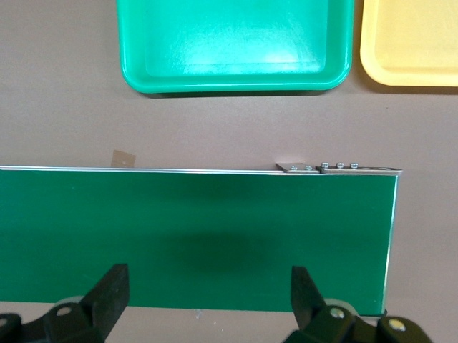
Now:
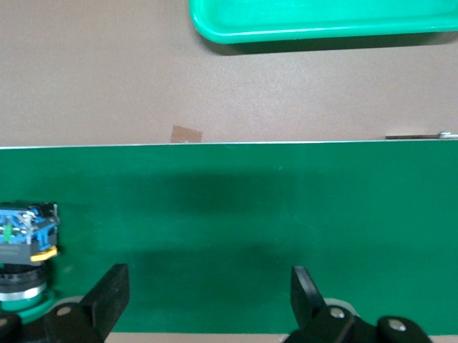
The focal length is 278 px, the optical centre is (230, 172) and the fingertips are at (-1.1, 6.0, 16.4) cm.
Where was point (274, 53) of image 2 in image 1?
[189, 98]
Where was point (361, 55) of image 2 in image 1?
[255, 101]
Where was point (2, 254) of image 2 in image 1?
out of view
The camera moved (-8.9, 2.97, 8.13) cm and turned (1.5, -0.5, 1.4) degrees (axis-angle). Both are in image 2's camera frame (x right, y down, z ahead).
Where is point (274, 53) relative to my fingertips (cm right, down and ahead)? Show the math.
In image 1: (189, 98)
Lens distortion: small
With the camera's turn undone = (189, 98) rotated by (-1.5, 0.5, -1.4) degrees = (190, 107)
Shift in x = 190 − 274 = -84 px
Pixels from centre = 190 − 230 = -40 px
Depth = (focal length × move right − pixels from centre × move ahead) ÷ shift = (278 × (-8.9) − (-40) × 8.13) ÷ (-84) = (-2474.2 − (-325.2)) ÷ (-84) = -2149 ÷ (-84) = 25.6 cm
Right of the camera = (x − centre x) × depth ÷ focal length = (274 − 230) × 25.6 ÷ 278 = 4.1 cm
Down from the camera = (y − centre y) × depth ÷ focal length = (53 − 172) × 25.6 ÷ 278 = -11.0 cm
Offset = (right, down, depth) − fingertips = (4.1, -11.0, 25.6) − (-1.1, 6.0, 16.4) = (5.2, -17.0, 9.2) cm
Would the fingertips close on that exact spot? no
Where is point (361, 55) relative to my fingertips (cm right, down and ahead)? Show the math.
In image 1: (255, 101)
Lens distortion: small
With the camera's turn undone = (255, 101) rotated by (-1.5, 0.5, -1.4) degrees = (256, 108)
Shift in x = 256 − 361 = -105 px
Pixels from centre = 256 − 230 = 26 px
Depth = (focal length × move right − pixels from centre × move ahead) ÷ shift = (278 × (-8.9) − 26 × 8.13) ÷ (-105) = (-2474.2 − 211.38) ÷ (-105) = -2685.58 ÷ (-105) = 25.6 cm
Right of the camera ≈ 12.2 cm
Down from the camera ≈ -10.9 cm
Offset = (right, down, depth) − fingertips = (12.2, -10.9, 25.6) − (-1.1, 6.0, 16.4) = (13.3, -16.9, 9.2) cm
Would the fingertips close on that exact spot? no
